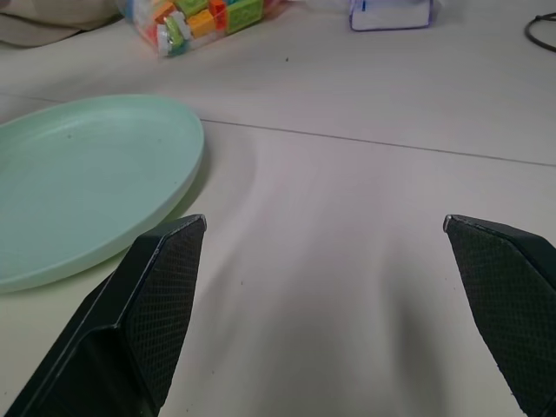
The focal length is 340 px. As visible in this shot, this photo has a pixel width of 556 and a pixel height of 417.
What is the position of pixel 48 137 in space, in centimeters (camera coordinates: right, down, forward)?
(-20.0, -6.3, 30.2)

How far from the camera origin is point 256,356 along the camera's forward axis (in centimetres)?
14.5

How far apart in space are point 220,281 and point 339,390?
0.08 m

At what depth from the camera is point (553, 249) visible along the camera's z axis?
7.1cm

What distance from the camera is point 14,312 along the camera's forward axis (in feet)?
0.57

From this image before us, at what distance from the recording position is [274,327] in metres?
0.15

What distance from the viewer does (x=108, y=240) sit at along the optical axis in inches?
6.75

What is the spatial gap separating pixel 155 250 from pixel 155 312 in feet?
0.04

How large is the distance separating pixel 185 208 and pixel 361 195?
4.40 inches

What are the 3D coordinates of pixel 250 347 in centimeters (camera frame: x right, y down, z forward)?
(-1.0, 6.0, 14.8)

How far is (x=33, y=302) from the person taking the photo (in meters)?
0.18

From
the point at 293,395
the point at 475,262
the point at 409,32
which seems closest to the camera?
the point at 475,262

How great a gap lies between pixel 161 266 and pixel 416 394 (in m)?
0.11

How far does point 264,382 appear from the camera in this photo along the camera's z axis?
136mm

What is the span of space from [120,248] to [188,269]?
10.6 centimetres

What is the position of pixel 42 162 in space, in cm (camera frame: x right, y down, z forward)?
(-18.9, -3.8, 27.8)

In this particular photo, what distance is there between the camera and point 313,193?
8.66 inches

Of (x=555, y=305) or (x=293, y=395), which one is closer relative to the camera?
(x=555, y=305)

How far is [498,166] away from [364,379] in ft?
0.57

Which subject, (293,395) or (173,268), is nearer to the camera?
(173,268)

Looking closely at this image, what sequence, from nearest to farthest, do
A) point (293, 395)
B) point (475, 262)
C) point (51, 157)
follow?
point (475, 262), point (293, 395), point (51, 157)

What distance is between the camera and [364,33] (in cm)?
43.6

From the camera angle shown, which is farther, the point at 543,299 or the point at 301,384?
the point at 301,384
